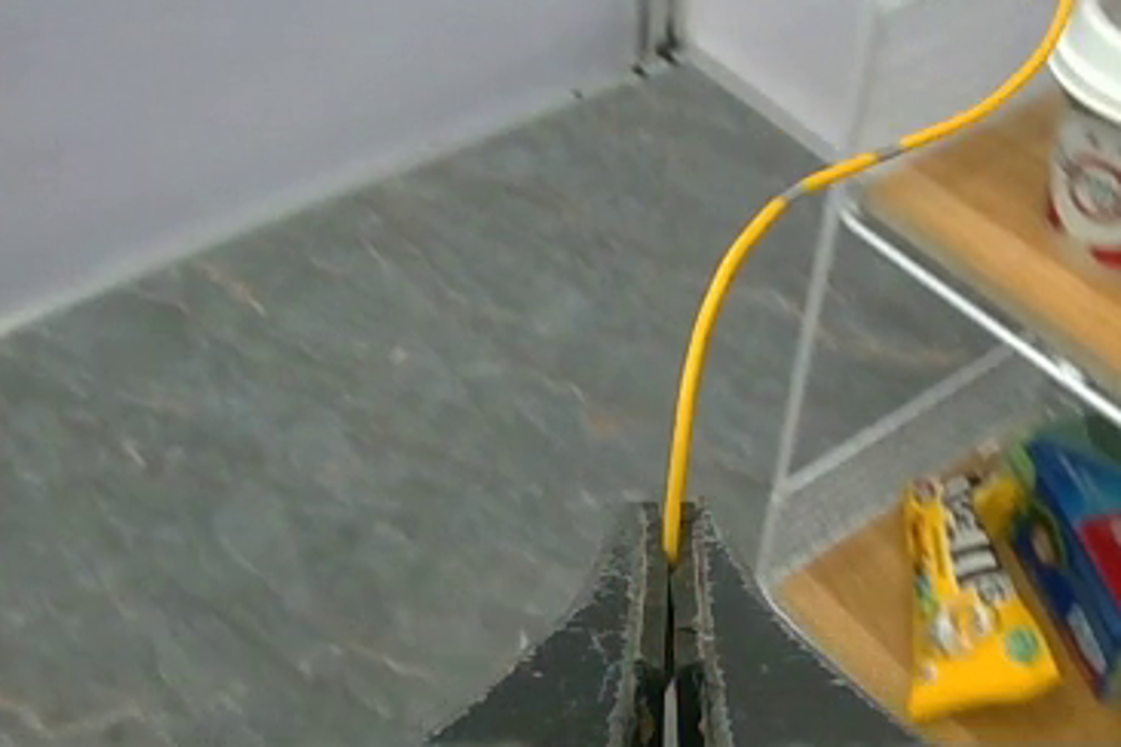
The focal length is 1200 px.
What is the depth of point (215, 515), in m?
0.606
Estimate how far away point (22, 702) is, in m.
0.532
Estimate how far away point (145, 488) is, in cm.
61.6
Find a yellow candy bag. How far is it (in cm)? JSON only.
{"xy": [981, 653], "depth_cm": 52.3}
